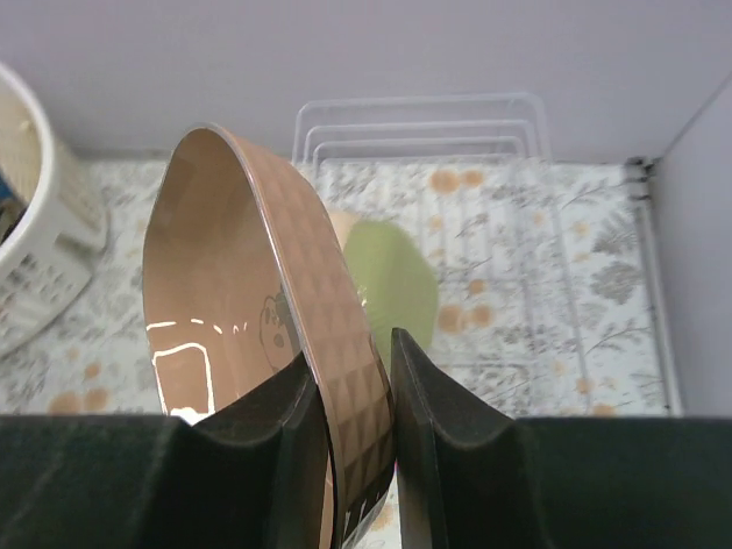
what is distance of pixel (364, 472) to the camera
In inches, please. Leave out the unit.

4

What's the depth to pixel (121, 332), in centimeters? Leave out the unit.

60

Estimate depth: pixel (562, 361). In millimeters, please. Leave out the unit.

548

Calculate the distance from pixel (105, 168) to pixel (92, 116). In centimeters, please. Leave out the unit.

8

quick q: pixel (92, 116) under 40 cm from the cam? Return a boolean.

False

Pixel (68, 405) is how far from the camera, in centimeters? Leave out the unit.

56

